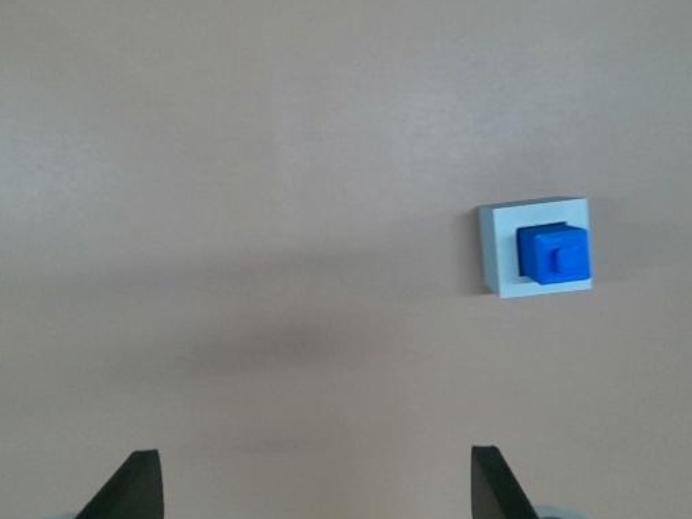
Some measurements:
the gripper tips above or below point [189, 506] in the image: above
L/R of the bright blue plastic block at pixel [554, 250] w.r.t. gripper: right
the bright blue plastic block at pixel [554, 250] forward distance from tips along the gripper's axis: 0.313 m
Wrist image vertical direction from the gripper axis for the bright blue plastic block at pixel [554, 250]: up
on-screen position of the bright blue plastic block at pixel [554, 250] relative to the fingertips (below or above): above
